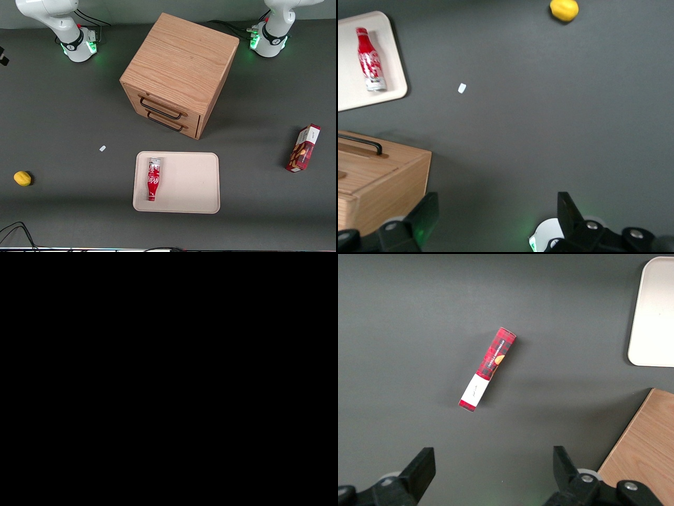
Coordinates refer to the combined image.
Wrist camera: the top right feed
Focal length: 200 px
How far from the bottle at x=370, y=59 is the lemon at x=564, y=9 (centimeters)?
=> about 58.8 centimeters
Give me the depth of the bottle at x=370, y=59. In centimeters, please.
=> about 60.8 centimeters
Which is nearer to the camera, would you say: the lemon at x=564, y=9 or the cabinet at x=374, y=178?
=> the cabinet
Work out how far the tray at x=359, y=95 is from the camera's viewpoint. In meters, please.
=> about 0.667 meters
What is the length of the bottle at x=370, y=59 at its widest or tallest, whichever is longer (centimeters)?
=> about 19.0 centimeters
